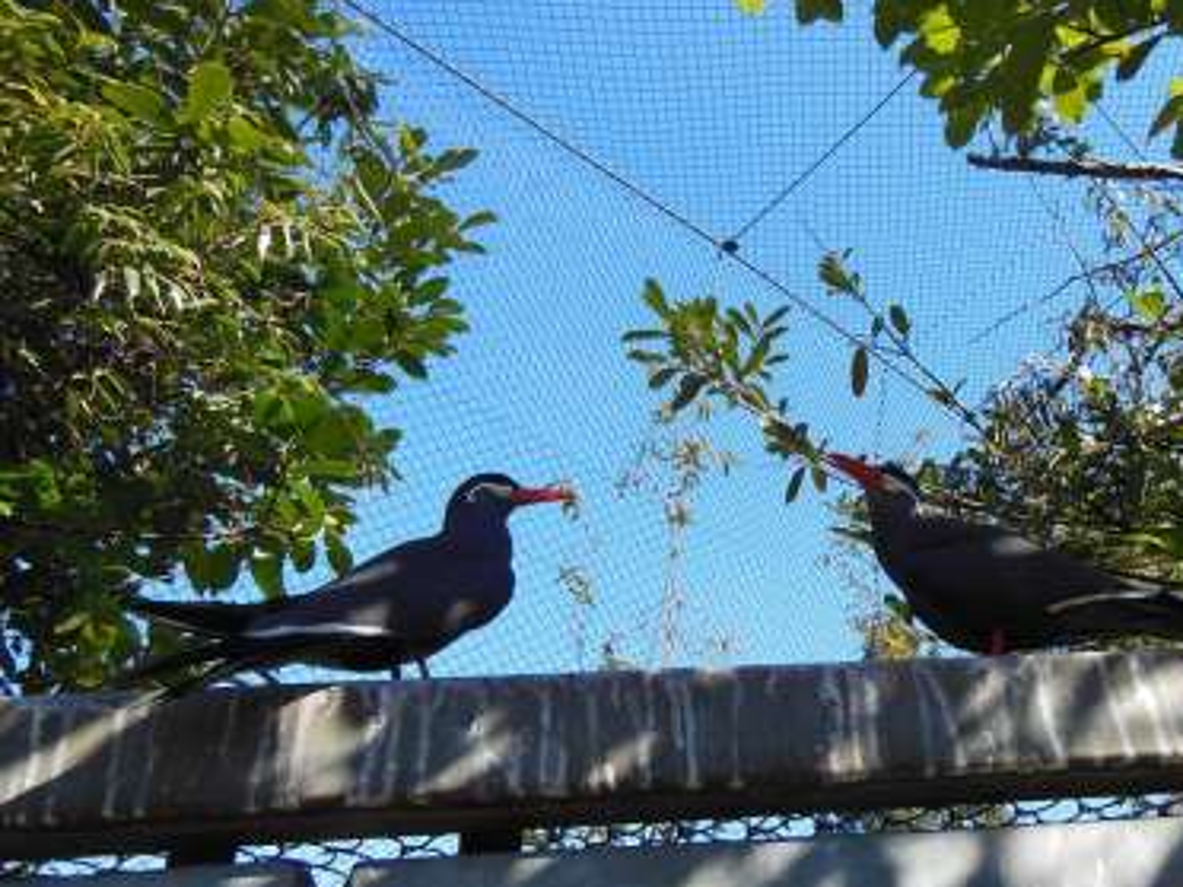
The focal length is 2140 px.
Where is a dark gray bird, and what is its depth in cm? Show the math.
Pixel: (367, 599)
Opposite edges: (135, 678), (574, 497)
Size in the image = √((574 - 135)² + (678 - 497)²) = 475 px
Real size ≈ 38.0 cm
Depth = focal length · real size / size in the image = 2140 · 38.0 / 475 = 171.2 cm
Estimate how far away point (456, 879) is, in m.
1.26
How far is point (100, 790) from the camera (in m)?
1.29
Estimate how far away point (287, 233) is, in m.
2.47
